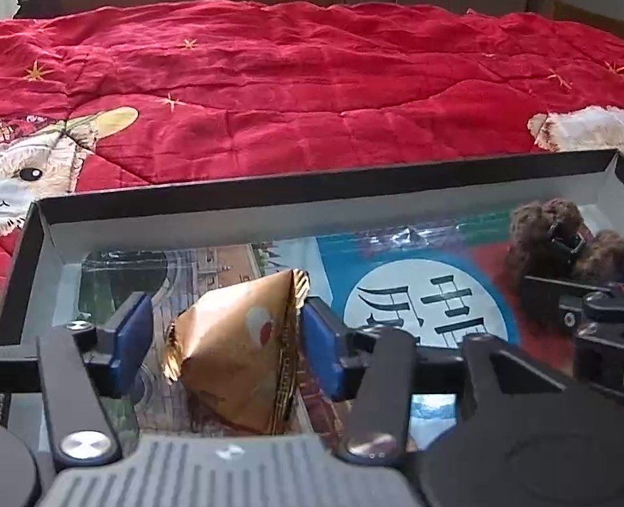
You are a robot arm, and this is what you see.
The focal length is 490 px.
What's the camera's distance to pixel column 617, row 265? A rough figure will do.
18 cm
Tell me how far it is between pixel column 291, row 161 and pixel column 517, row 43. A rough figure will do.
34 cm
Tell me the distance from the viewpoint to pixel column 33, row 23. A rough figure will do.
41 cm
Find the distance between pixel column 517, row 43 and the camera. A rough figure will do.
46 cm
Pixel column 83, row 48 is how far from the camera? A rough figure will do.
36 cm
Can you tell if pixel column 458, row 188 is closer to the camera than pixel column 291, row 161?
yes
